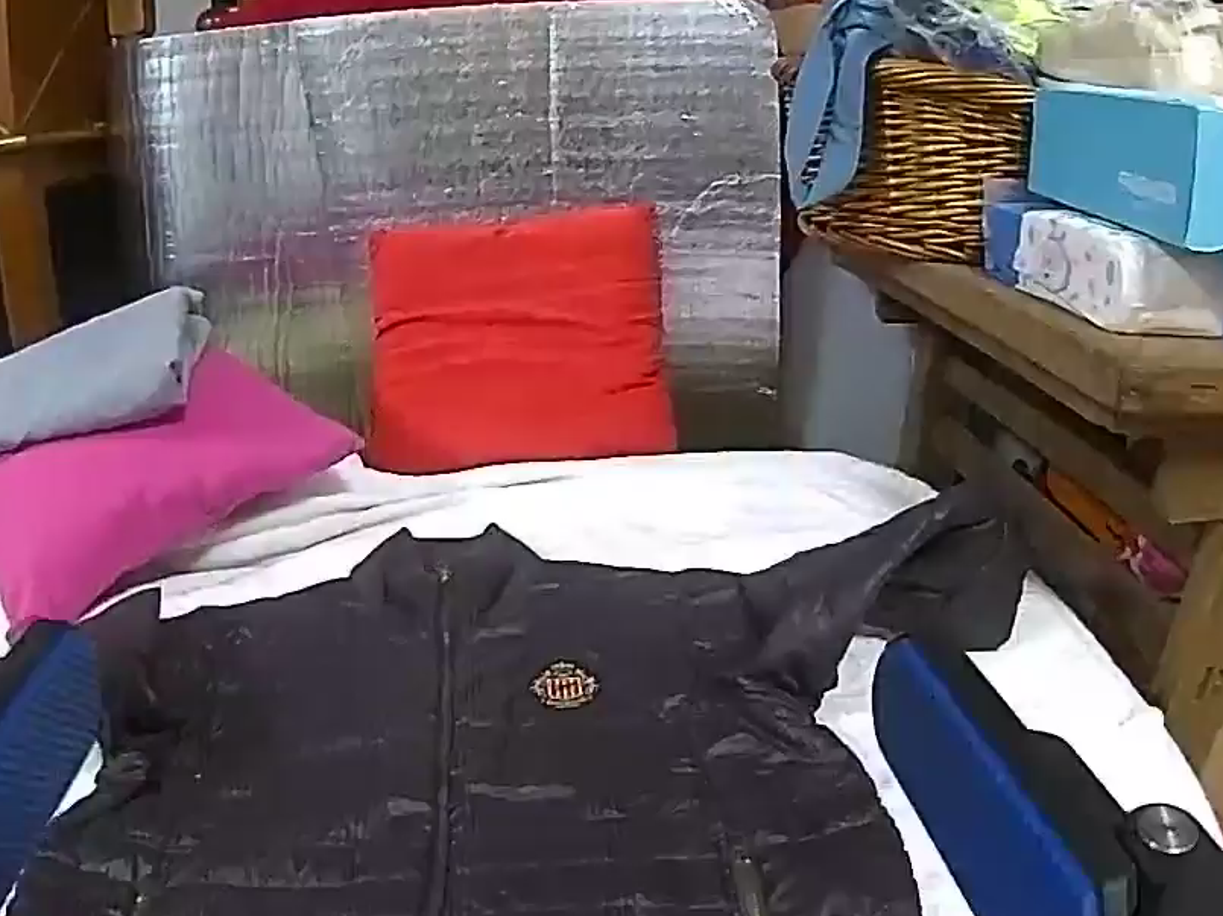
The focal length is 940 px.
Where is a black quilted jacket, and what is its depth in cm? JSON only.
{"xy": [474, 904], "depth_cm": 43.8}
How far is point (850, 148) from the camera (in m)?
0.918
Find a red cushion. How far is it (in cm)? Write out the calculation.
Position in the image: (524, 328)
Edges: (374, 351), (662, 327)
Apparent size = √((662 − 374)² + (351 − 327)²) = 289 px
Real size ≈ 39.6 cm
Distance from the camera = focal length × real size / apparent size = 940 × 39.6 / 289 = 128.8 cm
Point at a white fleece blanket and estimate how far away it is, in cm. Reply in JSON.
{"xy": [1073, 691], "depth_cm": 58.0}
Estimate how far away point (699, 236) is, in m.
1.339
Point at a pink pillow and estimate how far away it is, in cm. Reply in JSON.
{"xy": [61, 520], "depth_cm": 79.8}
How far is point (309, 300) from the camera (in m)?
1.431
